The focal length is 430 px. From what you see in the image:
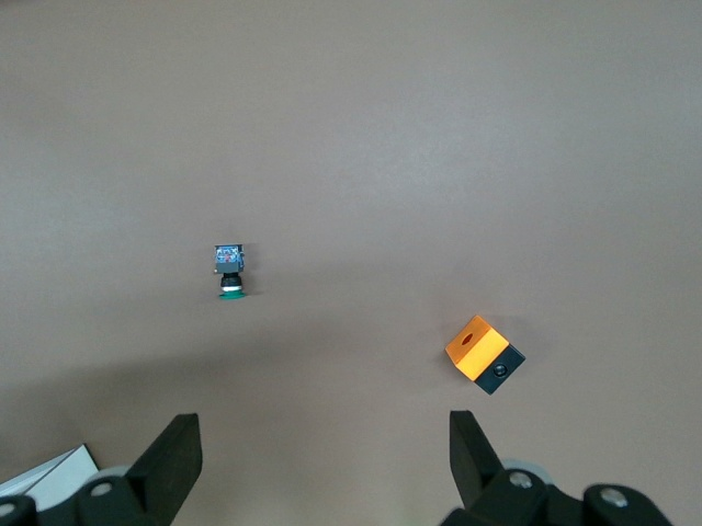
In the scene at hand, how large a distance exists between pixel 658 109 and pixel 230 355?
713 mm

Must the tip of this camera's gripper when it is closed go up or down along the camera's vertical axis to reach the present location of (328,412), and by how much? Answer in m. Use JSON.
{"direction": "down", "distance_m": 0.170}

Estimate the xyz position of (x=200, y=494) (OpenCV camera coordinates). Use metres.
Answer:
(-0.247, 0.372, 0.679)

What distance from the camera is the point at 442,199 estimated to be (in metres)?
0.611

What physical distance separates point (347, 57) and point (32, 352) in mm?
649

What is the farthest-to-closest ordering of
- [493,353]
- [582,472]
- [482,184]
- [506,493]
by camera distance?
[582,472]
[482,184]
[493,353]
[506,493]

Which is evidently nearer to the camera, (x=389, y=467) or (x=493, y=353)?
(x=493, y=353)

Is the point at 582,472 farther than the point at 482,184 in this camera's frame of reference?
Yes

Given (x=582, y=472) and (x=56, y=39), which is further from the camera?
(x=582, y=472)

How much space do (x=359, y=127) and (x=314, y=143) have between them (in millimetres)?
67

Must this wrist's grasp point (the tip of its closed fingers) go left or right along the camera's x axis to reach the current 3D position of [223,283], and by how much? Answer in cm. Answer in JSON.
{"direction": "left", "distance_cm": 17.5}

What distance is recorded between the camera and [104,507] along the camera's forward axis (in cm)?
9.7

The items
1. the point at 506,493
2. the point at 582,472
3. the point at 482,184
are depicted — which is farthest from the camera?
the point at 582,472

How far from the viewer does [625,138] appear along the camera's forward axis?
1.950ft

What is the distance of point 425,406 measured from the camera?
65.5 centimetres

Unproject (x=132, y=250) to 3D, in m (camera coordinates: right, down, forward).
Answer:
(-0.329, -0.021, 0.628)

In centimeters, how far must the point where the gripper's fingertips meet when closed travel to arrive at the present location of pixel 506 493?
7.9

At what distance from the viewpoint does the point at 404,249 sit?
2.039 feet

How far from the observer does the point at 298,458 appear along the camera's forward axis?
66.9 centimetres

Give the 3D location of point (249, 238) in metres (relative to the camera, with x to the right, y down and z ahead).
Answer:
(-0.153, -0.039, 0.624)

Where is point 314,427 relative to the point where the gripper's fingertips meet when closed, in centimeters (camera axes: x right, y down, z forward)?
(-5.1, 19.6, 49.8)

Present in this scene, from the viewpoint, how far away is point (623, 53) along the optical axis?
1.899ft

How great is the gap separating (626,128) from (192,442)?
0.678 m

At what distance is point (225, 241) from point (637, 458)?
0.721 metres

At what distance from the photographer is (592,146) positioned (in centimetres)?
59.7

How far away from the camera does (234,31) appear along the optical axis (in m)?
0.584

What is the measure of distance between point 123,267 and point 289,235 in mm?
255
